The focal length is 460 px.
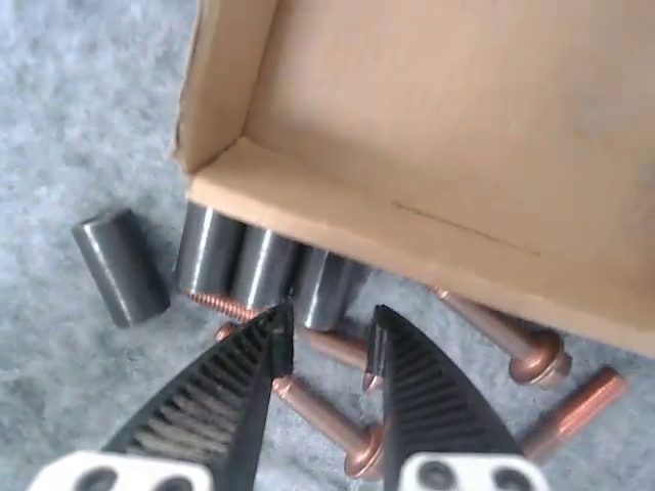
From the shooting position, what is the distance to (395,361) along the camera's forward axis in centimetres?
10.7

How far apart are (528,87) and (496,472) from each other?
12.5cm

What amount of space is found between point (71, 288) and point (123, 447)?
12.7cm

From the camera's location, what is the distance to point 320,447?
7.59 inches

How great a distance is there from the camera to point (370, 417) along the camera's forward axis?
0.184m

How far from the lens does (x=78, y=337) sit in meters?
0.191

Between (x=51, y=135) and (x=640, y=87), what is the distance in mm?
202

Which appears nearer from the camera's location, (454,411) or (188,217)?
(454,411)

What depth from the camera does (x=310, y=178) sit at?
159 millimetres

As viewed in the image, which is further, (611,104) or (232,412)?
(611,104)

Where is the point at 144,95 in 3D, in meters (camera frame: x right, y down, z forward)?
(-0.062, -0.051, 0.163)

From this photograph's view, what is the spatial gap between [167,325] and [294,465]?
3.15 inches

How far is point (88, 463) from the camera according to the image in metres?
0.072

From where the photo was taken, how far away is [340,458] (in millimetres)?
193

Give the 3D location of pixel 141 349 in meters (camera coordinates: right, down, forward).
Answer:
(-0.074, 0.044, 0.189)

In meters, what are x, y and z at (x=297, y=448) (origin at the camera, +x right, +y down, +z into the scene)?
(-0.011, 0.087, 0.195)

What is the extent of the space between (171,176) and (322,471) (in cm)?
13.5

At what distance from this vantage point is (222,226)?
0.510 feet

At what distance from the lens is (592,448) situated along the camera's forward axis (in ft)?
0.588

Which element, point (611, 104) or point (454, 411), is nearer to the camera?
point (454, 411)
